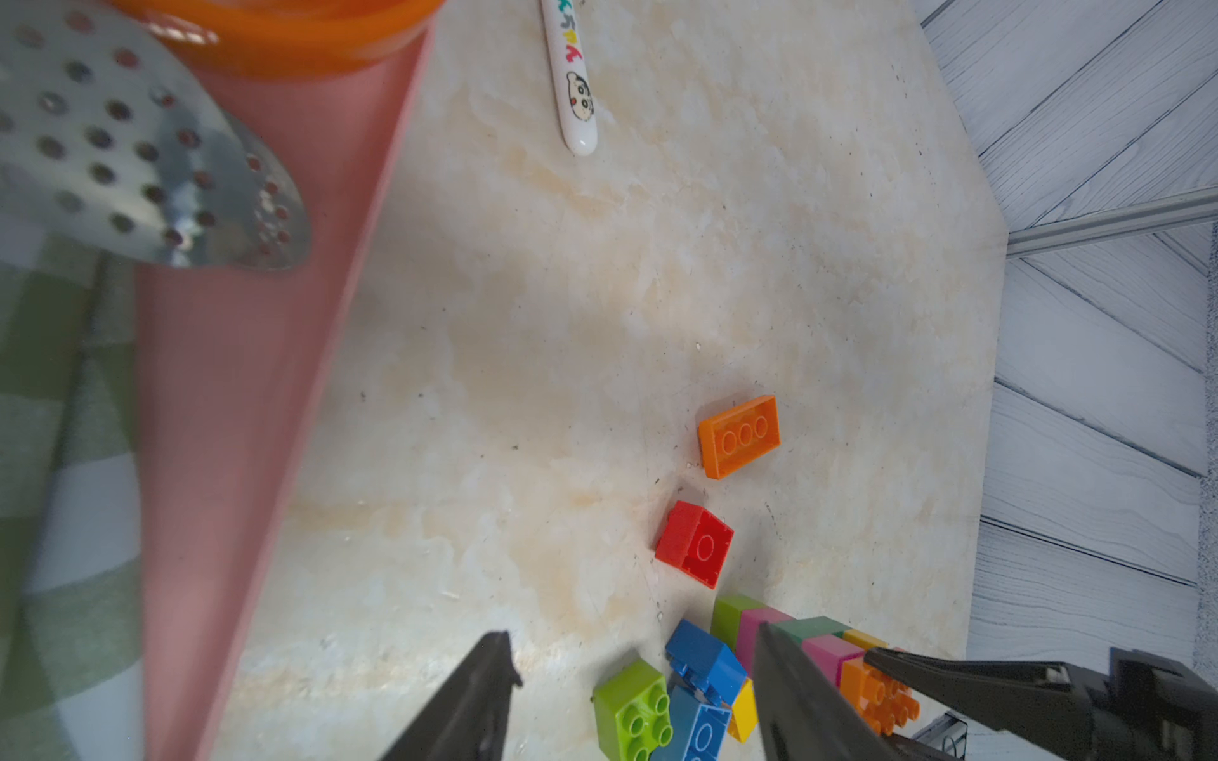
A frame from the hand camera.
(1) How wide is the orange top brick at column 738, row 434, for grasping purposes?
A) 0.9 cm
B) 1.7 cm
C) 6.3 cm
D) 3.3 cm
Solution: D
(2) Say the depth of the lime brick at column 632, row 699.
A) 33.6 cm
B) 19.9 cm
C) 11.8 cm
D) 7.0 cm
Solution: B
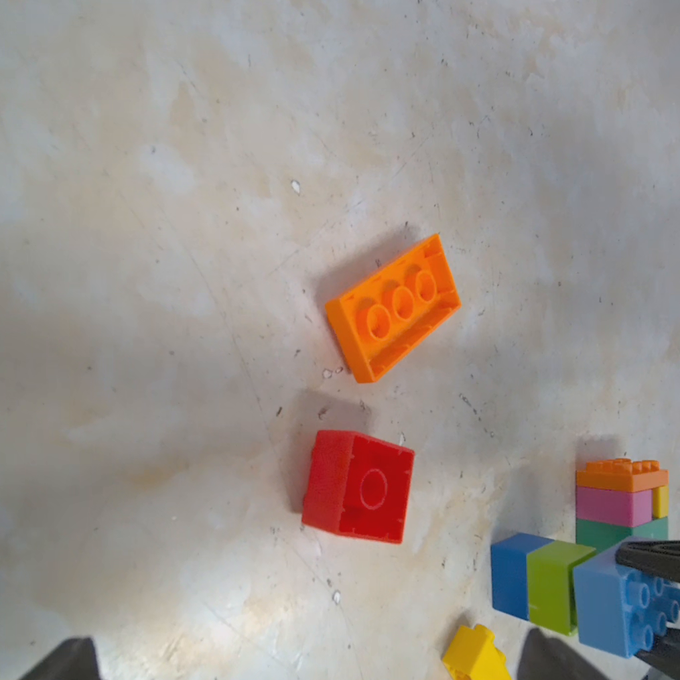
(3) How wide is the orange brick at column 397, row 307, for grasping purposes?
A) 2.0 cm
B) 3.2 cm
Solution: B
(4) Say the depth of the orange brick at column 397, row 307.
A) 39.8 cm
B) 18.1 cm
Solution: B
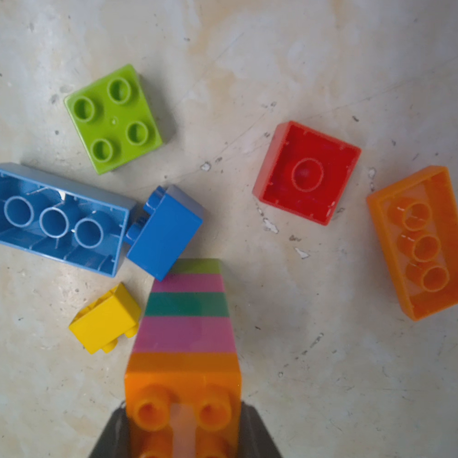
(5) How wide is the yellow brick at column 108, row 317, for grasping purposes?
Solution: 2.1 cm.
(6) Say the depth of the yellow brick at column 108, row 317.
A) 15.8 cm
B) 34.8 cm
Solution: A
